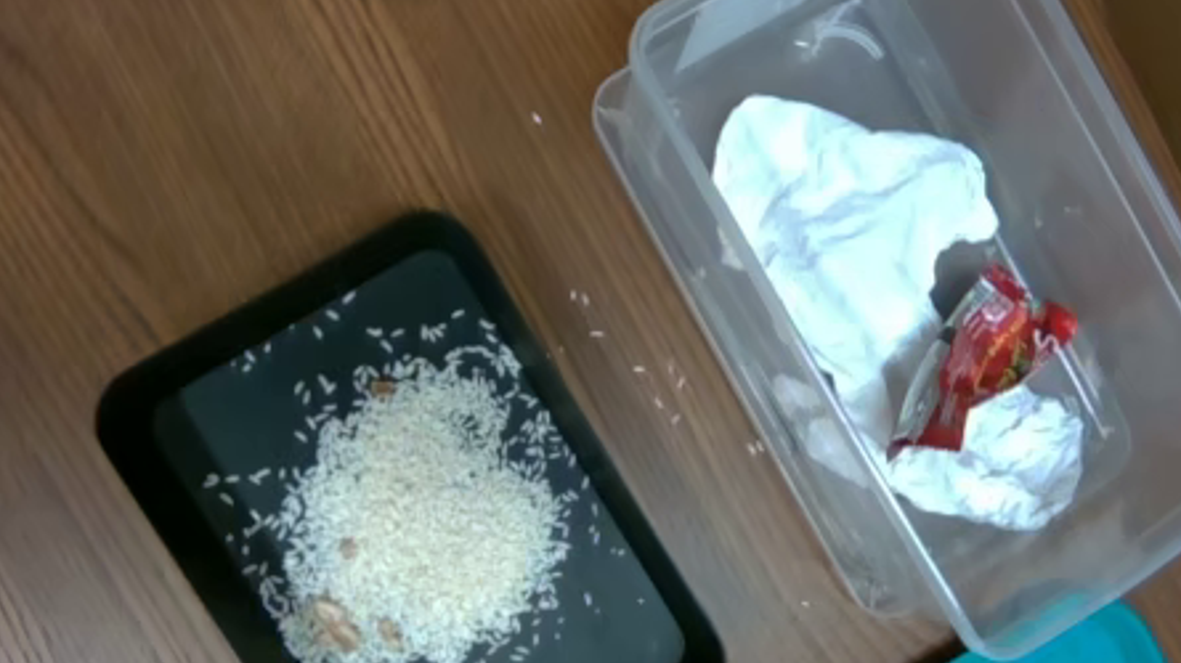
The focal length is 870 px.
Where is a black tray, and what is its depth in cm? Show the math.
Location: (200, 415)
Edge pixels: (238, 657), (591, 430)
Size in pixels = sqrt((591 - 238)^2 + (657 - 430)^2) = 420 px
True size ≈ 20.1 cm
Distance from the camera = focal length * true size / size in pixels = 870 * 20.1 / 420 = 41.6 cm
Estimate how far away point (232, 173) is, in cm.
41.5
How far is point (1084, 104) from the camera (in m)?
0.389
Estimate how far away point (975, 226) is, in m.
0.464
